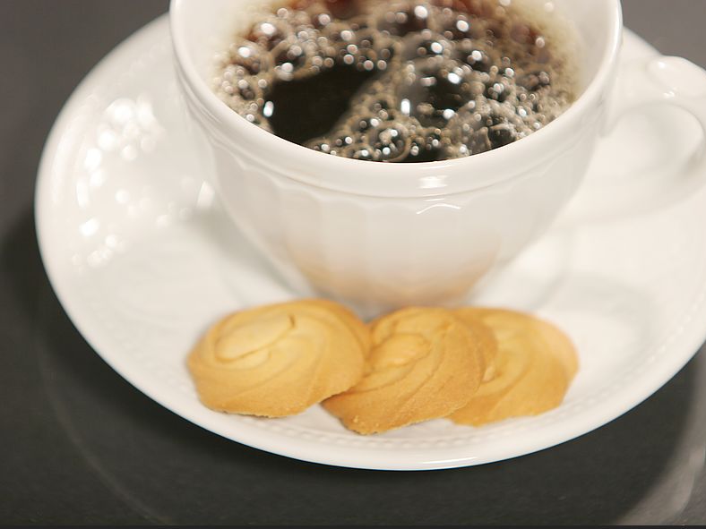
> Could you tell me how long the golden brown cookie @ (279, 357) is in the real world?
roughly 3.7 centimetres
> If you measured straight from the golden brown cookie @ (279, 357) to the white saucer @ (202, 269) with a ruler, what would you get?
roughly 4.4 centimetres
